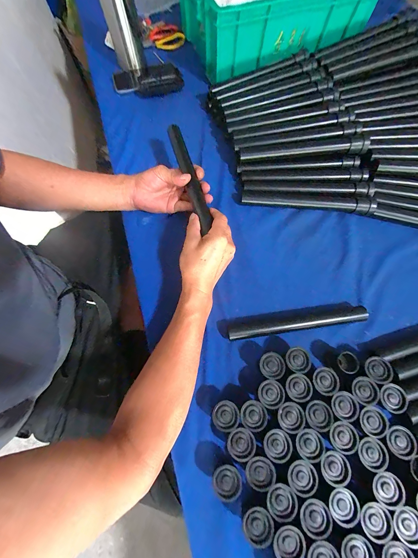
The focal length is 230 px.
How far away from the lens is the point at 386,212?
17.06 inches

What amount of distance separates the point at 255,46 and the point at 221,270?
0.54m

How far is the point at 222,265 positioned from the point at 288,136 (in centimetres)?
32.4

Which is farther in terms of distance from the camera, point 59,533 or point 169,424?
point 169,424

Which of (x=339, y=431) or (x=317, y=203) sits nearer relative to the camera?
(x=339, y=431)

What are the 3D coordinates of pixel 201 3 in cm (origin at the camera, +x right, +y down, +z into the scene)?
(-1.6, -57.2, 47.8)

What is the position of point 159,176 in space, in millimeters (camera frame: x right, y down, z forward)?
(-85, -177, 396)

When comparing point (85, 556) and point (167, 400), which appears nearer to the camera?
point (167, 400)

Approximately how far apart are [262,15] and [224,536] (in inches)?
34.31

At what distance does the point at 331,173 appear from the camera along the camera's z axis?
45.7cm

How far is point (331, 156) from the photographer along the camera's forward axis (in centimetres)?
45.7

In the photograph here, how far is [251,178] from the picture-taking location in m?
0.46

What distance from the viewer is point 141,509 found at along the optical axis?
84.2 centimetres

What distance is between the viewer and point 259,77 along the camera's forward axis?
0.52m

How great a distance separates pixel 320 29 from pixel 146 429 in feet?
2.83

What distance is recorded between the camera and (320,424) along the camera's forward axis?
11.77 inches

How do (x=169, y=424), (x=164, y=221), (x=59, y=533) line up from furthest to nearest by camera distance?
(x=164, y=221) → (x=169, y=424) → (x=59, y=533)

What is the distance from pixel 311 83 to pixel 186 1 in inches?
15.24

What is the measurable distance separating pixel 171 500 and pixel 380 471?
30.7cm

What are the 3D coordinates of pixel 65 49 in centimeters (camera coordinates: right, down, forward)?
(-71.2, -113.9, 114.2)

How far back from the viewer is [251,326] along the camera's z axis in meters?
0.36

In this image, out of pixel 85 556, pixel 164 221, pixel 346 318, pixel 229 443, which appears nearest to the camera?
pixel 229 443

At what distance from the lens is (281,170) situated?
464 millimetres
